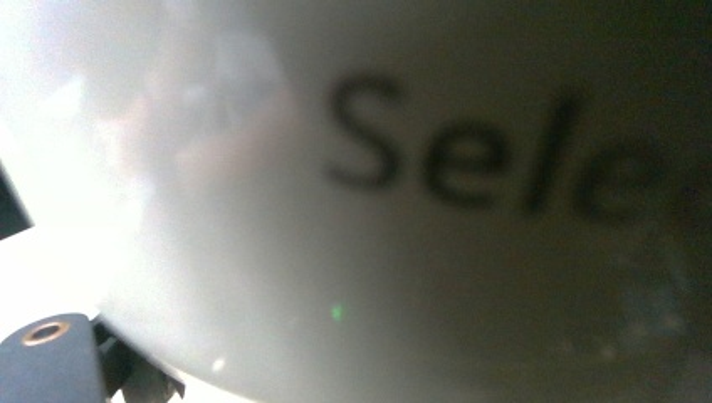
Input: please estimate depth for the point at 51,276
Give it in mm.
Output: The camera is separated from the point at 51,276 by 402 millimetres.
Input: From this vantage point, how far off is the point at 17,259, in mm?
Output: In camera coordinates, the point at 17,259 has a depth of 427 millimetres.
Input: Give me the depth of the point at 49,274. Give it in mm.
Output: The point at 49,274 is at a depth of 405 millimetres.
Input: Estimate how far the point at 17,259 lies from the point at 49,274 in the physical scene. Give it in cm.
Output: A straight line from the point at 49,274 to the point at 17,259 would be 6.1 centimetres long.
